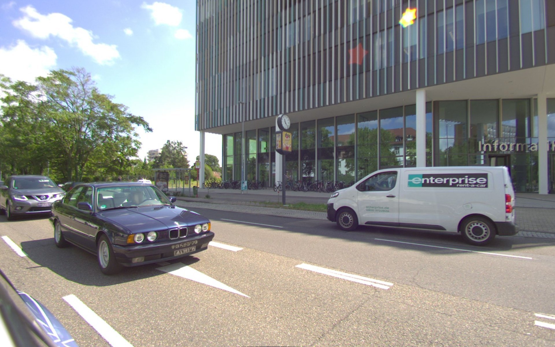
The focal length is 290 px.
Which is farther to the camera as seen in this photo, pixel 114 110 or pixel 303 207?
pixel 114 110

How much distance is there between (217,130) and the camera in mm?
40261

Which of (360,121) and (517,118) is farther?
(360,121)

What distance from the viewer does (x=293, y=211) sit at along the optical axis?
14.8 m

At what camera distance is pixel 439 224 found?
7239mm

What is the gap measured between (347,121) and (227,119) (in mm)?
14703

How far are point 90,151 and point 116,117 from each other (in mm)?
9992

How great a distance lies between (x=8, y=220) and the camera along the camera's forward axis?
10383mm

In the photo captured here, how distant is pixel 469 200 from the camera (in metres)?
6.83

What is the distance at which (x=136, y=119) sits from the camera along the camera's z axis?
41977mm

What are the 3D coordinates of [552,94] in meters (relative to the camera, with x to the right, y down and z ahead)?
(22.48, -6.11, 23.19)

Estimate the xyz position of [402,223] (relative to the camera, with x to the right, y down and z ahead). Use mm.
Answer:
(3482, 1332, 7779)

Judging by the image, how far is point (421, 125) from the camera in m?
22.1

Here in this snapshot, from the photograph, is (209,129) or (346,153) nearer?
(346,153)

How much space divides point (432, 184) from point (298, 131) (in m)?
27.8

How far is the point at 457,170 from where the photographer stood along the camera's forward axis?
713 cm

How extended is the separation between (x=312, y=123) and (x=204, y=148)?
1624 centimetres

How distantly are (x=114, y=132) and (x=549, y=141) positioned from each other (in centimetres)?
5033

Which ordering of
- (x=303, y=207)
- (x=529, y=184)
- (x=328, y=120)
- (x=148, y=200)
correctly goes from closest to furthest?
(x=148, y=200)
(x=529, y=184)
(x=303, y=207)
(x=328, y=120)

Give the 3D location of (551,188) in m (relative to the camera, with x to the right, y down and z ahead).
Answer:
(5.83, 0.32, 6.05)

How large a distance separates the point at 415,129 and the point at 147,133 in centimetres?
3691

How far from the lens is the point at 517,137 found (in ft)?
83.6

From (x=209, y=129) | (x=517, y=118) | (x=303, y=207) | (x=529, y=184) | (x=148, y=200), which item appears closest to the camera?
(x=148, y=200)
